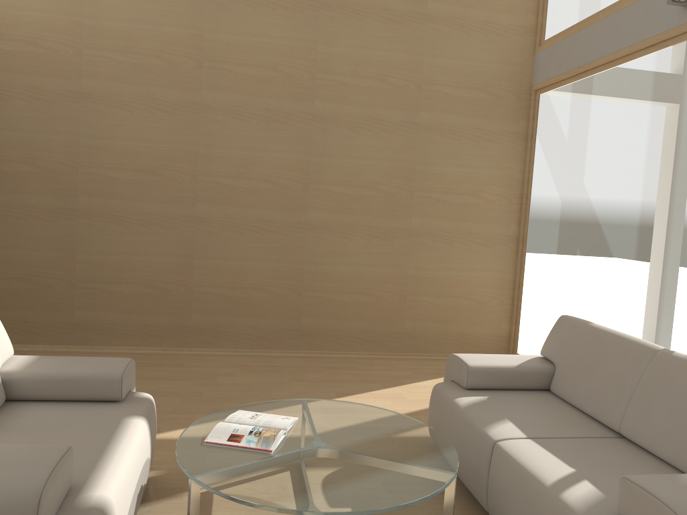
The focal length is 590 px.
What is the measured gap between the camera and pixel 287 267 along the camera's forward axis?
217 inches

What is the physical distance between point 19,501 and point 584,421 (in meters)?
2.44

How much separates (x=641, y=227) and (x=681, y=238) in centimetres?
39

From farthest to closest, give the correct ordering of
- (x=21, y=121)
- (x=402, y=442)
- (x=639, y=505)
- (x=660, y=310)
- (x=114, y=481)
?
(x=21, y=121) → (x=660, y=310) → (x=402, y=442) → (x=114, y=481) → (x=639, y=505)

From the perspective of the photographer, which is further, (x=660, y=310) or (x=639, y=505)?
(x=660, y=310)

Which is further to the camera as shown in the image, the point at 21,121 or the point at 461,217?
the point at 461,217

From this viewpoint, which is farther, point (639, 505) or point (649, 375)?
point (649, 375)

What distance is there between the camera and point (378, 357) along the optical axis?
569 cm

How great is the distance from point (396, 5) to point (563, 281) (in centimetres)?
290

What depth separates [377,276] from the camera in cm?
566

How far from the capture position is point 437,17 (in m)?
5.54

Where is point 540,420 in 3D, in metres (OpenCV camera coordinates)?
(0.96, 0.79, 2.90)

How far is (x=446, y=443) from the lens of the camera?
2.66 m

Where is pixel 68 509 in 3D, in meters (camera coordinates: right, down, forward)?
(-0.84, 0.77, 1.81)

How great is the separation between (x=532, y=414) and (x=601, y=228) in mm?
2161

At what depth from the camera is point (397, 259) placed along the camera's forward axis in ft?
18.6

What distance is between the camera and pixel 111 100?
16.8ft

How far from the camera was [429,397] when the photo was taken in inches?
179

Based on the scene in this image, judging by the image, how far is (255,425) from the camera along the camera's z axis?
2.68 metres

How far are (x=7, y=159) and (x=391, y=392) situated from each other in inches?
147

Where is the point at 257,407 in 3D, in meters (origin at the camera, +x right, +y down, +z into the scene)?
(-0.43, 0.75, 2.98)

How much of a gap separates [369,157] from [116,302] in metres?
2.63

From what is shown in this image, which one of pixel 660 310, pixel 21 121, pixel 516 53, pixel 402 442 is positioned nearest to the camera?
pixel 402 442
